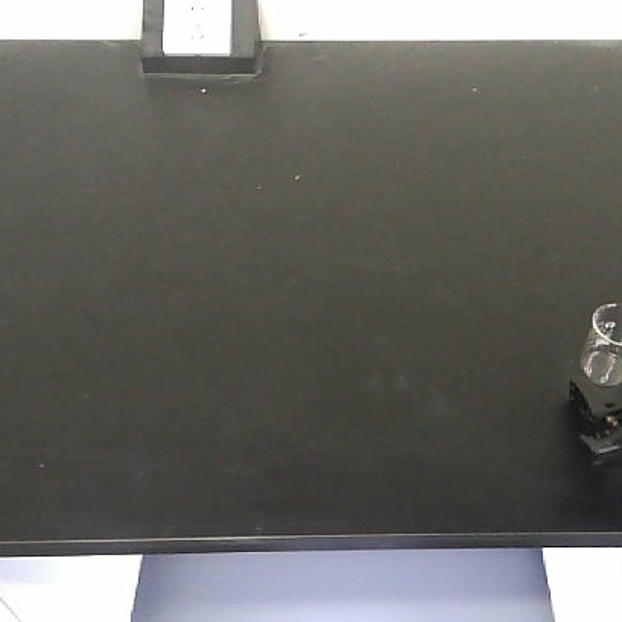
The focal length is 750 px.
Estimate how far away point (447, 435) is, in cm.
61.7
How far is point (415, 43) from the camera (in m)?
1.045
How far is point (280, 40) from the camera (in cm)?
104.2
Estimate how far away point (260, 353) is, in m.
0.675
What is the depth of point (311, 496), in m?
0.582
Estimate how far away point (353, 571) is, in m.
1.345
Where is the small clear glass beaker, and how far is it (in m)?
(616, 329), 0.652 m
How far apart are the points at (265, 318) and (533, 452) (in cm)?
27.4
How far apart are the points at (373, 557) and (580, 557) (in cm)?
40.4
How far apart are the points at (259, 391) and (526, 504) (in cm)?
24.3
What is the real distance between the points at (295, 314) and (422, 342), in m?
0.124
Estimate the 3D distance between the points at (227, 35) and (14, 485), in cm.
65.4
